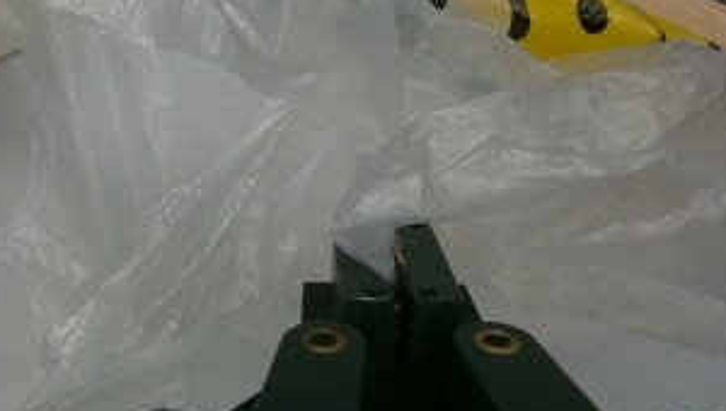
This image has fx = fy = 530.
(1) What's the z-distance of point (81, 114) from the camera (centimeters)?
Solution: Depth: 26.3 centimeters.
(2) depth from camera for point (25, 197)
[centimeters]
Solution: About 24.6 centimeters from the camera.
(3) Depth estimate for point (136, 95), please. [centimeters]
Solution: Approximately 26.5 centimeters.
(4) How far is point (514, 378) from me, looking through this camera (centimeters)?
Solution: Close to 6.3 centimeters.
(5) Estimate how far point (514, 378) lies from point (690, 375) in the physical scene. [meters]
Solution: ~0.198 meters
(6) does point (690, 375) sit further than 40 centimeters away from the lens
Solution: no
